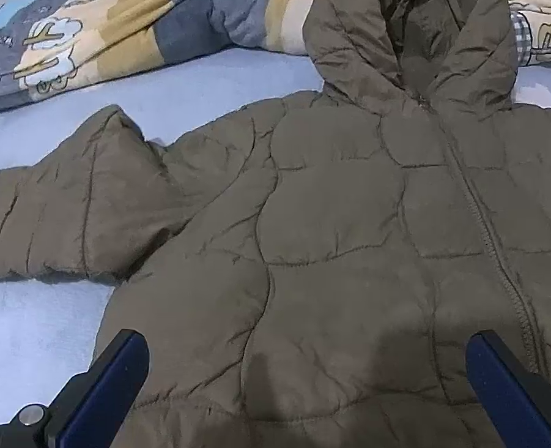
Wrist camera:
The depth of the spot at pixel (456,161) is 29 cm.
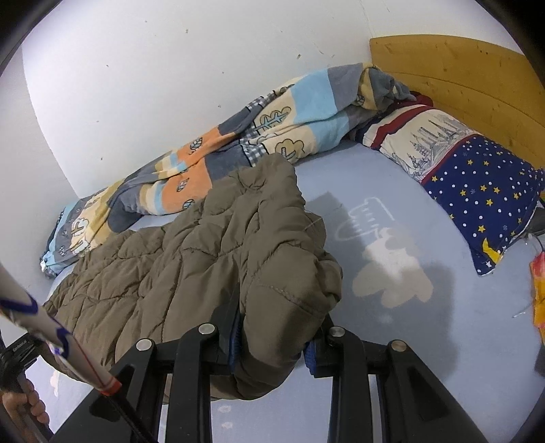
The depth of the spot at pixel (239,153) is 55 cm.
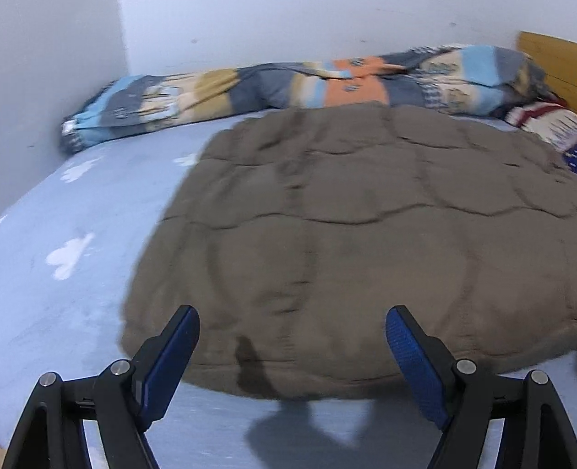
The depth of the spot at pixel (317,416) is 16 cm.
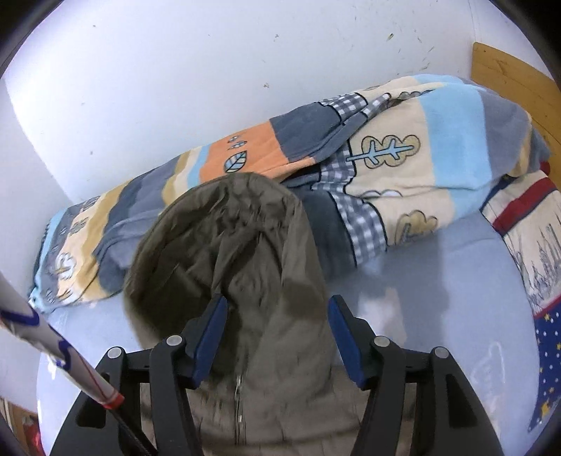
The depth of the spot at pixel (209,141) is 65 cm.
